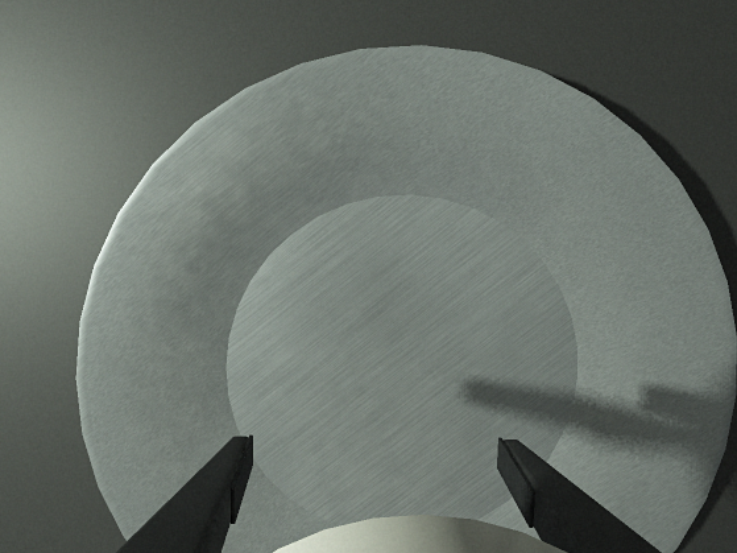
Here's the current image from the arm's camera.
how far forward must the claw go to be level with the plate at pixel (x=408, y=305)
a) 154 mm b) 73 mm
b
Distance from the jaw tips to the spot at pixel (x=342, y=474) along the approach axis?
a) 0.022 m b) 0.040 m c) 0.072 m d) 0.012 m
c
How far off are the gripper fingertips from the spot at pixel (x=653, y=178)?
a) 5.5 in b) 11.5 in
a
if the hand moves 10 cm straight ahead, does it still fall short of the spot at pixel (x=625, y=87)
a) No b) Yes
a
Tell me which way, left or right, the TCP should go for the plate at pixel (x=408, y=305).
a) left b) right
b
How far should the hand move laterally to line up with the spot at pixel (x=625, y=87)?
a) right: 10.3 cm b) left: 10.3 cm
a
